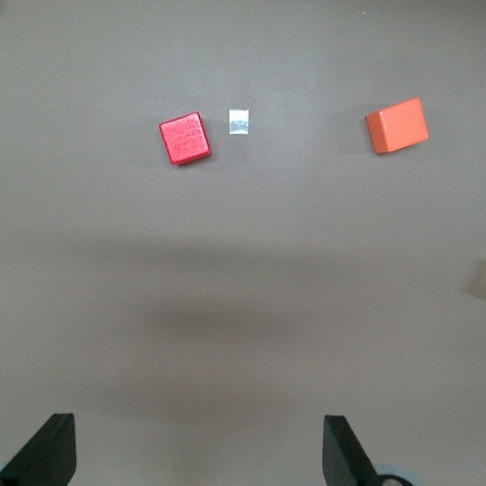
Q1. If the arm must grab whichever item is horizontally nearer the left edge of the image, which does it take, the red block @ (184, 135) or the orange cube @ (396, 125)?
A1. the red block

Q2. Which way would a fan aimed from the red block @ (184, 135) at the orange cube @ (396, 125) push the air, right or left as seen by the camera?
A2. right

